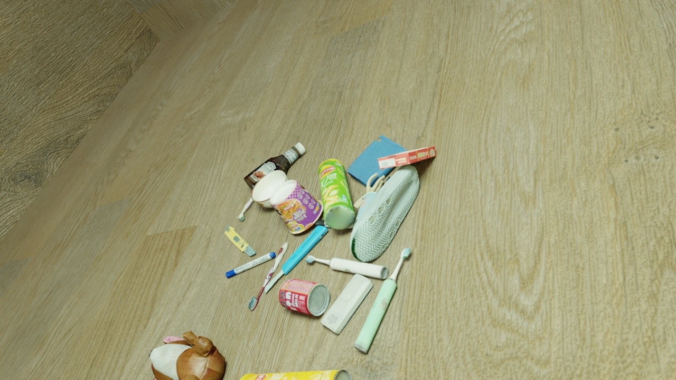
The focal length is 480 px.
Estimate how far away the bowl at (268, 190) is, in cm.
132.9
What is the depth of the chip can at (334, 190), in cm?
115.8
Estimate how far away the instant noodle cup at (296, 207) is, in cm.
119.7
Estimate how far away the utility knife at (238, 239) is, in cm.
131.1
